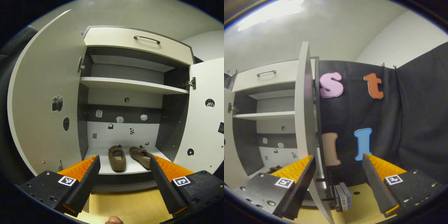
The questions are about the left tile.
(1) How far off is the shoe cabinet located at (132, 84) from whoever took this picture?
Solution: About 35.5 cm
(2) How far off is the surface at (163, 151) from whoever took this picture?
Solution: About 52.2 cm
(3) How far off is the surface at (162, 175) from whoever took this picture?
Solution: About 7.3 cm
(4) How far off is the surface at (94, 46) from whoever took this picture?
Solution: About 30.1 cm
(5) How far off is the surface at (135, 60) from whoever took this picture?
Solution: About 42.5 cm
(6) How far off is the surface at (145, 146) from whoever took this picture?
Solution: About 63.7 cm
